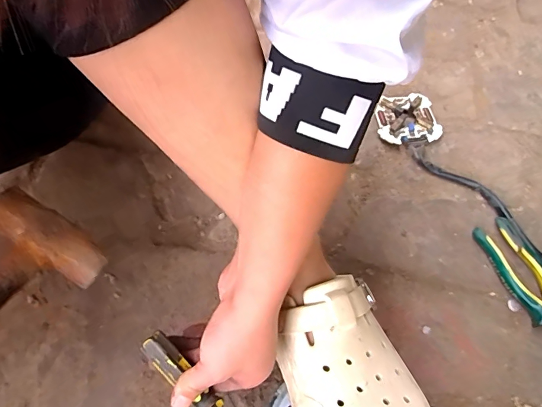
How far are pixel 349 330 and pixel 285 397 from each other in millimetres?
91

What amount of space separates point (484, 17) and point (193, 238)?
0.601m

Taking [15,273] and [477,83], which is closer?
[15,273]

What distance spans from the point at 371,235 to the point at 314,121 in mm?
292

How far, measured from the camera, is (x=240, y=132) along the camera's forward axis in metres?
0.254

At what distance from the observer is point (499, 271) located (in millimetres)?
456

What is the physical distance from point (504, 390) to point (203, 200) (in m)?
0.402

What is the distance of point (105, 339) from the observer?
1.470 feet

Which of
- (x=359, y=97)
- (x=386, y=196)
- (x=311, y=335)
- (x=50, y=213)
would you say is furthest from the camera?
(x=386, y=196)

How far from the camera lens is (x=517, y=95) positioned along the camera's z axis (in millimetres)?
582

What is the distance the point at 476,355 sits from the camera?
43.1 centimetres

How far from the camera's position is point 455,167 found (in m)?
0.530

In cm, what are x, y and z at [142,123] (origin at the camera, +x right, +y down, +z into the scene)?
(-8.1, -5.1, 26.1)

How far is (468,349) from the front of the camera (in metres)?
0.434

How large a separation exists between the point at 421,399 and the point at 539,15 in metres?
0.680

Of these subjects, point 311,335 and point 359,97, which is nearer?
point 359,97

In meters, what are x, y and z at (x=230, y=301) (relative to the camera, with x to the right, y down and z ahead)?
(-0.028, 0.068, 0.283)

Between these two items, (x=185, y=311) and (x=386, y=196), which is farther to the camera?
(x=386, y=196)

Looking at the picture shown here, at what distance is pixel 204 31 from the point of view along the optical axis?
20.9cm

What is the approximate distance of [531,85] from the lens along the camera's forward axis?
23.17 inches

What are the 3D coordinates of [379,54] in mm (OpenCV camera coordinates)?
(56, -77, 207)

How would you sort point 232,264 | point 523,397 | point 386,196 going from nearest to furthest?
point 232,264
point 523,397
point 386,196

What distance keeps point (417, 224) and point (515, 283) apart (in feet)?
0.407
